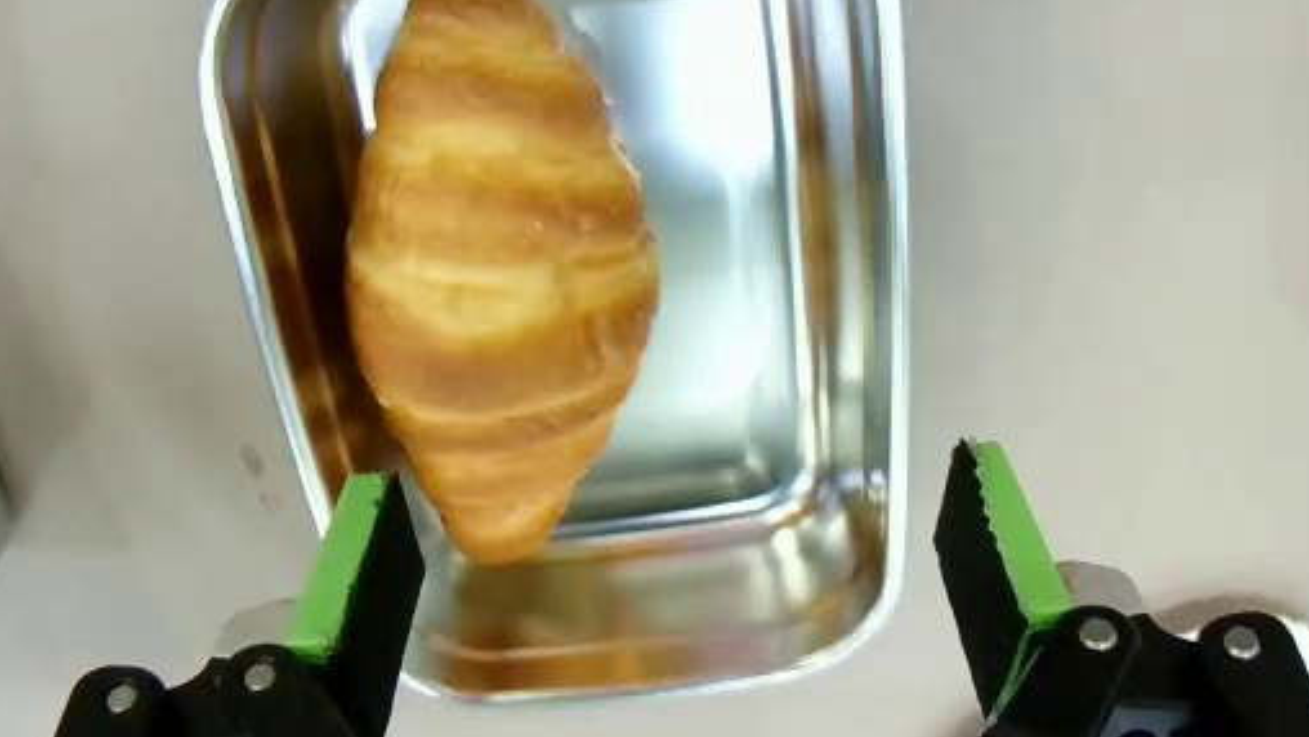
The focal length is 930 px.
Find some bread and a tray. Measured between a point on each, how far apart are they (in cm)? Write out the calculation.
Bread: at (498, 235), depth ≈ 18.2 cm
Tray: at (727, 545), depth ≈ 24.6 cm
Difference in the image plane ≈ 10.1 cm
Depth difference = 24.6 - 18.2 = 6.4 cm
Straight-line distance = sqrt(difference in the image plane^2 + depth difference^2) = sqrt(10.1^2 + 6.4^2) = 12.0 cm
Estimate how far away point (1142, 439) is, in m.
0.253
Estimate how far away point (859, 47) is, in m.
0.171
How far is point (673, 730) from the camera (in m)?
0.288
